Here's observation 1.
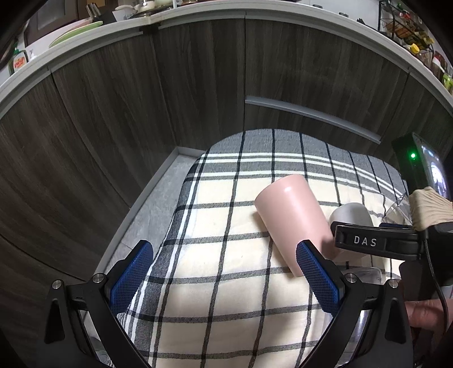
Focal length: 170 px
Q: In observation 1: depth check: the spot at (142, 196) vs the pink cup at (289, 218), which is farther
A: spot at (142, 196)
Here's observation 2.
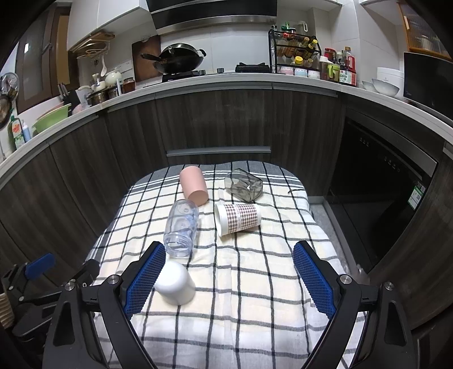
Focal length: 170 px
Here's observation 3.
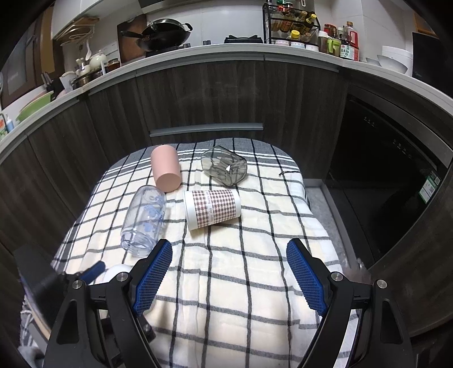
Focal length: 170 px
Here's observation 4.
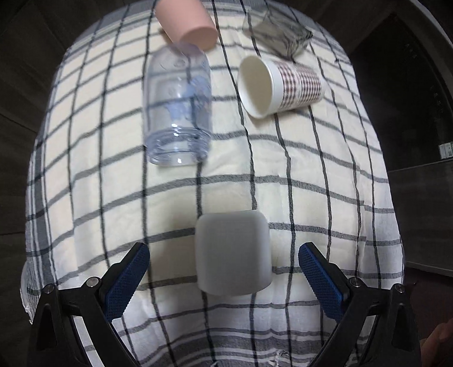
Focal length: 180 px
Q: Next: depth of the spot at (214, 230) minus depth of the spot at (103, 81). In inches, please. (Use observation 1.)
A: -6
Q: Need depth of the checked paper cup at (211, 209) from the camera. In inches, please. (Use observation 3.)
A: 11
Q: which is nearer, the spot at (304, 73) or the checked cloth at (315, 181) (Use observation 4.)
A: spot at (304, 73)
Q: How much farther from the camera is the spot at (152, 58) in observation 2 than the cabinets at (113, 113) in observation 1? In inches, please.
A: 7
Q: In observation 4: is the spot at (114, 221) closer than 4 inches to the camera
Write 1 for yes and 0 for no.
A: 0
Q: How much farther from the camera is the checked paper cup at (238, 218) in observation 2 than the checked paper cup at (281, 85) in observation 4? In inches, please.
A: 8
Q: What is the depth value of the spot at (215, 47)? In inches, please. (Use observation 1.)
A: 18
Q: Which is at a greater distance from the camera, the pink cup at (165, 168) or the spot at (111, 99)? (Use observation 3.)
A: spot at (111, 99)
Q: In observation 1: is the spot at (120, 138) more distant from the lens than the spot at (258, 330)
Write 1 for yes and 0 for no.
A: 1
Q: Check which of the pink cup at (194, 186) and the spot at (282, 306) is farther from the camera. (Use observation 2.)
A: pink cup at (194, 186)
